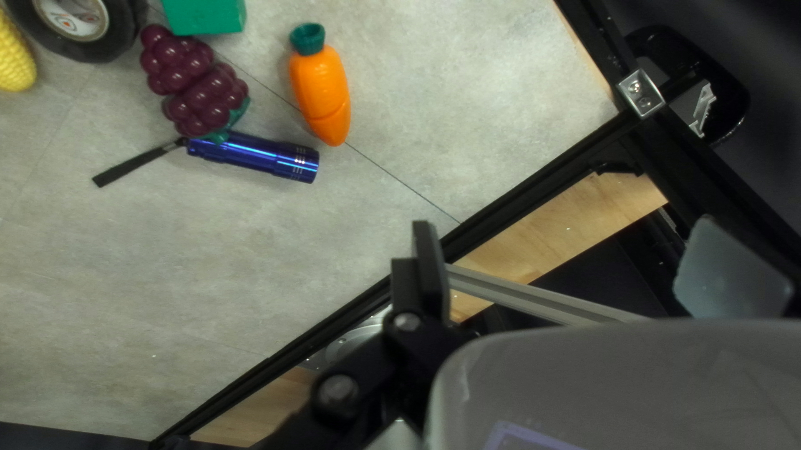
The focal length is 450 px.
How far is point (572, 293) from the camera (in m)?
0.60
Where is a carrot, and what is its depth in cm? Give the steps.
Pixel: (318, 78)
Edges: (303, 24), (336, 145)
Size in the image = sqrt((336 - 303)^2 + (145 - 24)^2) = 125 px
Physical size: about 7.8 cm
Depth = focal length * physical size / size in the image = 450 * 7.8 / 125 = 28.1 cm
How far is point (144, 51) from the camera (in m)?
0.24
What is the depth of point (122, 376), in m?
0.54
